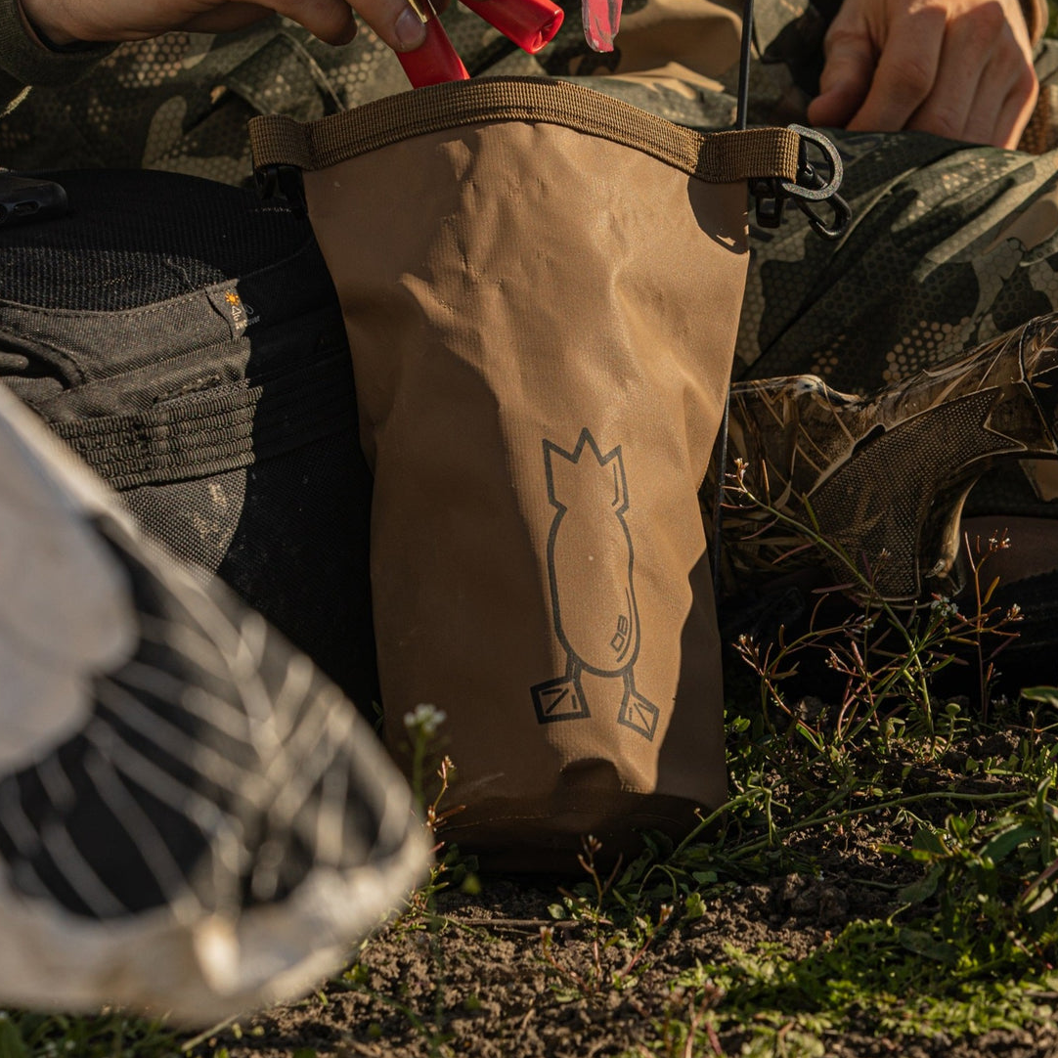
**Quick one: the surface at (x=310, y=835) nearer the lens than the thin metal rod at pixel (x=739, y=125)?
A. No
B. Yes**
B

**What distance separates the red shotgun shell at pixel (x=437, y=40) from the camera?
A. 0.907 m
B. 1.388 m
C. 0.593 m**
A

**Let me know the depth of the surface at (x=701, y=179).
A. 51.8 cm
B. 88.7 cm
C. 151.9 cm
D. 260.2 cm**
B

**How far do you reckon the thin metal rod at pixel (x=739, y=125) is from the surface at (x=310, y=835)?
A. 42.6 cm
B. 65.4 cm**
A

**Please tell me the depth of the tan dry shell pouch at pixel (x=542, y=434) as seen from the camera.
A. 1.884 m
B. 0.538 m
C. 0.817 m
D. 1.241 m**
C

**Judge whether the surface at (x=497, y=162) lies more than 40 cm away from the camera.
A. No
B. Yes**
B

